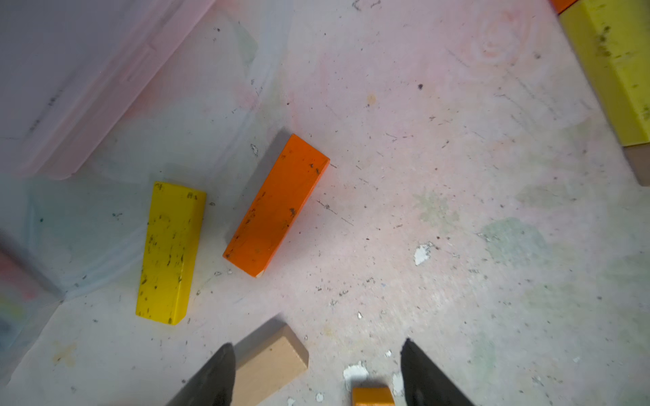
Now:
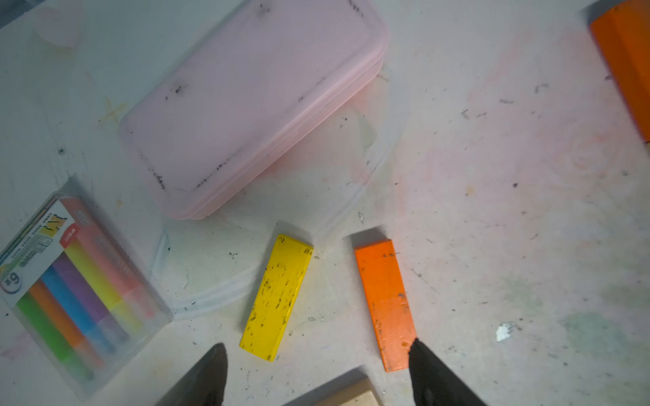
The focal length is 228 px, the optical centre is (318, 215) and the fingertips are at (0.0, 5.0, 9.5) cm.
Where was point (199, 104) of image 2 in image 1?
out of view
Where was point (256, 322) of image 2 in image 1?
[149, 285]
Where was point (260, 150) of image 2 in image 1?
[99, 73]
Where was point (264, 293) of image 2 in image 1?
[151, 251]
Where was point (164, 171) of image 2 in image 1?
out of view
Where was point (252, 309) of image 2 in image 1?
[142, 271]
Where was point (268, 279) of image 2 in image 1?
[152, 234]
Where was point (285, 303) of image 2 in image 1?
[176, 259]
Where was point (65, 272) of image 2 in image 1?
out of view
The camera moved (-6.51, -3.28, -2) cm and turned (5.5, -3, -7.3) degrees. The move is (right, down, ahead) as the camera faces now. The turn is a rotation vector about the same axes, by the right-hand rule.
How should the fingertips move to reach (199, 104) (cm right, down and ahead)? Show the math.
Same point in image 1: out of view, so can't triangulate
Depth by eye ≈ 15.7 cm
Right of the camera ≈ -8.2 cm
Down from the camera ≈ -7.3 cm
From the fingertips = (right, down, depth) - fingertips = (-8.2, -7.3, 15.7) - (0.0, 5.0, 9.5) = (-8.2, -12.3, 6.2) cm
Would closing now pinch that exact spot? no
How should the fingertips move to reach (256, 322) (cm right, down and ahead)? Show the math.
Same point in image 1: (149, 285)
Lens distortion: small
Without the rotation = (149, 285) rotated by (-5.5, 3, 7.3) degrees = (153, 285)
Disparity in x = 153 - 256 = -103 px
Pixels from centre = 153 - 318 = -165 px
Depth = (focal length × move right - pixels from centre × move ahead) / disparity = (228 × (-6.51) - (-165) × (-2)) / (-103) = (-1484.28 - 330) / (-103) = -1814.28 / (-103) = 17.6 cm
Right of the camera ≈ -4.7 cm
Down from the camera ≈ 7.7 cm
From the fingertips = (right, down, depth) - fingertips = (-4.7, 7.7, 17.6) - (0.0, 5.0, 9.5) = (-4.7, 2.7, 8.1) cm
Would closing now pinch that exact spot? no
